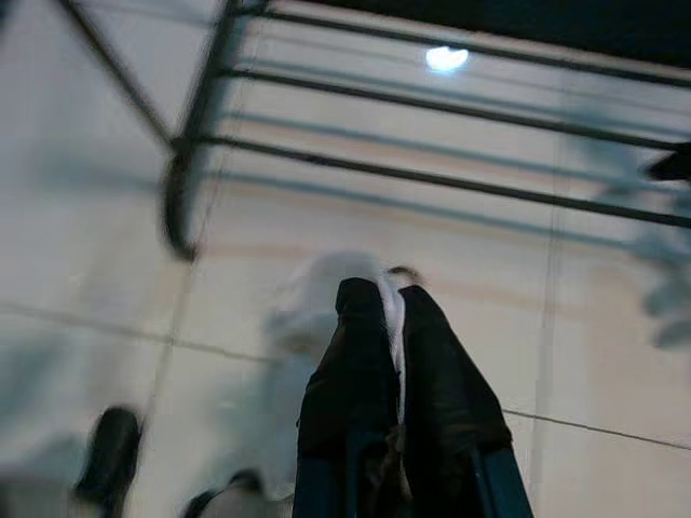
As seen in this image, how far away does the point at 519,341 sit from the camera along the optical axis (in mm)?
652

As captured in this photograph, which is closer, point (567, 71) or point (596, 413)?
point (596, 413)

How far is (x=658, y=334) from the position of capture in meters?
0.667

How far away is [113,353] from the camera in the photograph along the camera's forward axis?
623mm

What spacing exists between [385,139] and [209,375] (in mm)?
452

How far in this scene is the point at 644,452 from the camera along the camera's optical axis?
61.3cm

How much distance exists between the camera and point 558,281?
68.3 centimetres

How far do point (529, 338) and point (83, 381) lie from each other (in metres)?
0.646

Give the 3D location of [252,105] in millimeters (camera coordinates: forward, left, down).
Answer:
(730, 153, -248)

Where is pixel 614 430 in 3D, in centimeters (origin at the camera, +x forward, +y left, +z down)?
(62.0, -38.7, 25.2)

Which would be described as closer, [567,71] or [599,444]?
[599,444]

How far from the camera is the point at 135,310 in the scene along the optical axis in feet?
2.097

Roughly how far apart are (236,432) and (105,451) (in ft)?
0.545

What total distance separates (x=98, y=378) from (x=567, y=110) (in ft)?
2.844

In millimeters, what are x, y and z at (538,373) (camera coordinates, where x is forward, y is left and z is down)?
(639, -285, 177)

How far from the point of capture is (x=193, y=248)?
66.1cm

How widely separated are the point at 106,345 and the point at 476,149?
0.647 m

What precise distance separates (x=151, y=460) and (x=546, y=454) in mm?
541

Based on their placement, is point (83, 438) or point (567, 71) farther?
point (567, 71)

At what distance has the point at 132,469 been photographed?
57.9 cm

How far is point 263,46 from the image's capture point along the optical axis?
764 mm
